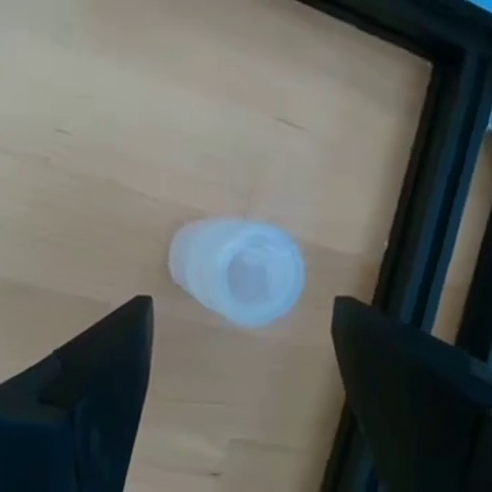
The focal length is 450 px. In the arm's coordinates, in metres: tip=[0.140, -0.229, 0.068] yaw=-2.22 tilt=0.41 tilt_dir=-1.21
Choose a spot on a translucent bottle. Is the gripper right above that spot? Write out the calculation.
Translucent bottle: pixel (235, 257)
Going straight down, the gripper lands at: (218, 307)
Offset right in the picture ~ 0.004 m
Offset up in the picture ~ 0.014 m
Picture right, in the arm's axes = (cos(yaw), sin(yaw)) = (cos(-2.22), sin(-2.22)) = (-0.605, -0.797)
Picture up, in the arm's axes = (-sin(yaw), cos(yaw)) = (0.797, -0.605)
Move = offset right * picture right + offset up * picture up = 0.004 * (-0.605, -0.797) + 0.014 * (0.797, -0.605) = (0.009, -0.012) m
Goal = tip + move = (0.140, -0.229) + (0.009, -0.012) = (0.149, -0.241) m
Length of the move = sqrt(0.009**2 + (-0.012)**2) = 0.015 m
Lined up (within 0.02 m)? 0.015 < 0.02, so yes
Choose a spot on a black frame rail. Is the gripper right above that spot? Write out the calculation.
Black frame rail: pixel (479, 47)
Going straight down, the gripper lands at: (218, 307)
Offset right in the picture ~ 0.134 m
Offset up in the picture ~ 0.108 m
Picture right, in the arm's axes = (cos(yaw), sin(yaw)) = (cos(-2.22), sin(-2.22)) = (-0.605, -0.797)
Picture up, in the arm's axes = (-sin(yaw), cos(yaw)) = (0.797, -0.605)
Move = offset right * picture right + offset up * picture up = 0.134 * (-0.605, -0.797) + 0.108 * (0.797, -0.605) = (0.005, -0.172) m
Goal = tip + move = (0.140, -0.229) + (0.005, -0.172) = (0.145, -0.401) m
Length of the move = sqrt(0.005**2 + (-0.172)**2) = 0.172 m
Lined up (within 0.02 m)? 0.172 >= 0.02, so no
